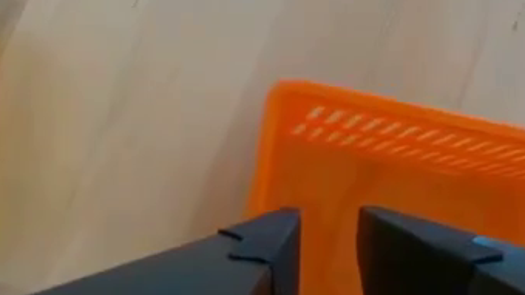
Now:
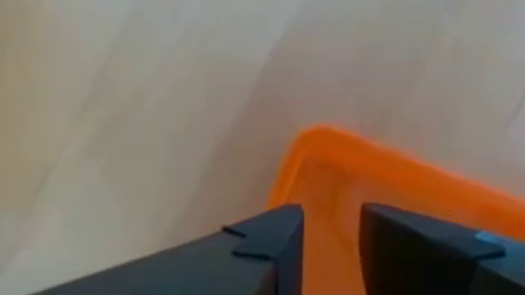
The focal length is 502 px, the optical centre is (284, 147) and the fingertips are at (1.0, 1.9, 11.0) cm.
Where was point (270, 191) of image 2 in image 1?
[254, 170]
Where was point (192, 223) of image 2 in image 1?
[193, 232]
